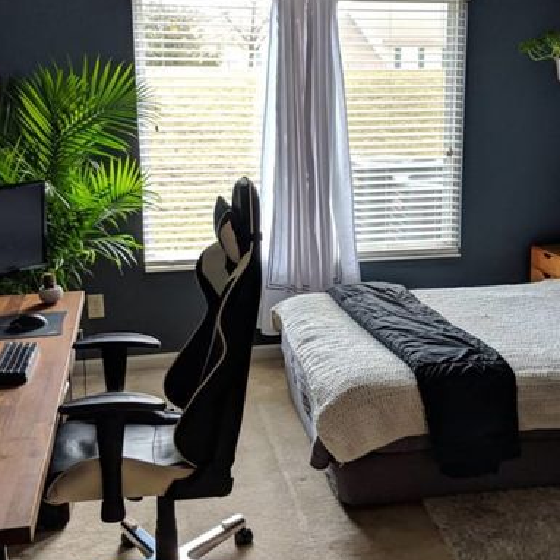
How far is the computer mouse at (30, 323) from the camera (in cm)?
319.1
